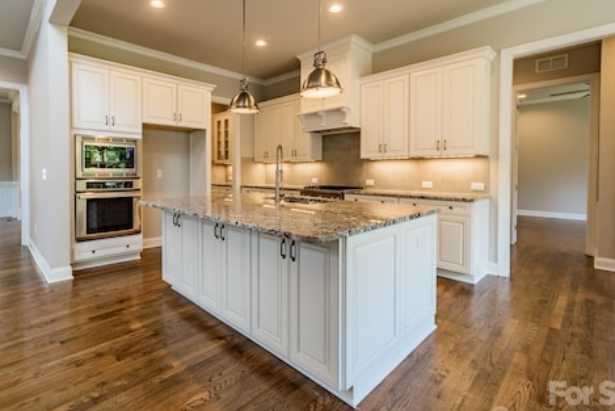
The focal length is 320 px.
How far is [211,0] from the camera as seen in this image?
124 inches

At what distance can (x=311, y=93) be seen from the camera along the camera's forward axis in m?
2.67

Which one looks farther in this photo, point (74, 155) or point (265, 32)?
point (265, 32)

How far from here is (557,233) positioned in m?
6.86

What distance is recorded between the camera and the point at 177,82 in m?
4.24

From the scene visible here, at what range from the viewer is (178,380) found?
6.17 ft

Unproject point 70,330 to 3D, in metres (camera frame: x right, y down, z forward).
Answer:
(-1.81, 0.94, 2.30)

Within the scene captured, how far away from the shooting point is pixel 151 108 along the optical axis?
399 centimetres

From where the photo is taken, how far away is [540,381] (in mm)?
2139

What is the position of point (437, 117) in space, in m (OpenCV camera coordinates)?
(1.52, -1.08, 4.05)

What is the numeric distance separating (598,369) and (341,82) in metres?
3.73

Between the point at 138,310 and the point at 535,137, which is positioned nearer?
the point at 138,310

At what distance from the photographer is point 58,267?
3208mm

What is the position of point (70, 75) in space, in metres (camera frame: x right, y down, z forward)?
(-2.75, -1.50, 3.25)

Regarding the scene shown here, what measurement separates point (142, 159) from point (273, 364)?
339 cm

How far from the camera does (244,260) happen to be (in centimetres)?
224

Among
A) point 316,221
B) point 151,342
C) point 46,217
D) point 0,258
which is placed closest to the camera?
point 316,221

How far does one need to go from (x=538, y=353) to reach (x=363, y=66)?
380cm

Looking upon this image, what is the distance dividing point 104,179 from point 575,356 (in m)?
4.56

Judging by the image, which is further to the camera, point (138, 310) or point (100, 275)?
point (100, 275)

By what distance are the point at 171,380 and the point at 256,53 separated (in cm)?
443

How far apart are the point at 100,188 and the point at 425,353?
372 centimetres

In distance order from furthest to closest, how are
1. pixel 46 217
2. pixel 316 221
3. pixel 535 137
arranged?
pixel 535 137 > pixel 46 217 > pixel 316 221
